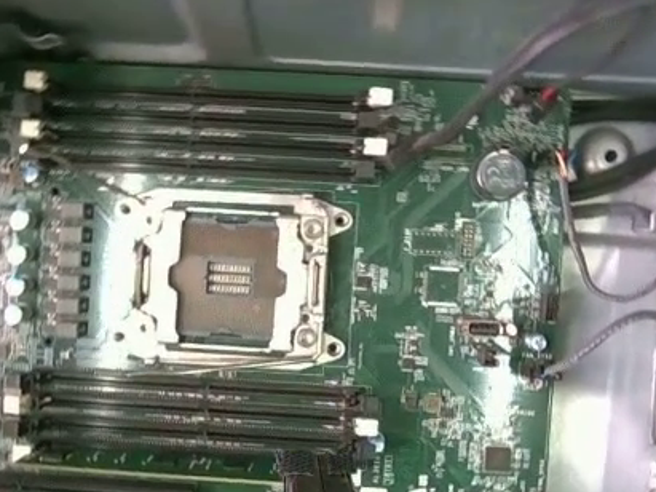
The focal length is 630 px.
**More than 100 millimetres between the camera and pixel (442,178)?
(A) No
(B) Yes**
B

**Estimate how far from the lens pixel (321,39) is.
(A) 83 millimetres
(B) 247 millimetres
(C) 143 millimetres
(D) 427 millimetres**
B

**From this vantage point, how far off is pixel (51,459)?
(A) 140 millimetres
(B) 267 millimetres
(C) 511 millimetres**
B

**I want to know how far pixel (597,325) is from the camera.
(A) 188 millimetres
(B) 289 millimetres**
B

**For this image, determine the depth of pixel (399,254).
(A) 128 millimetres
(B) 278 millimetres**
B

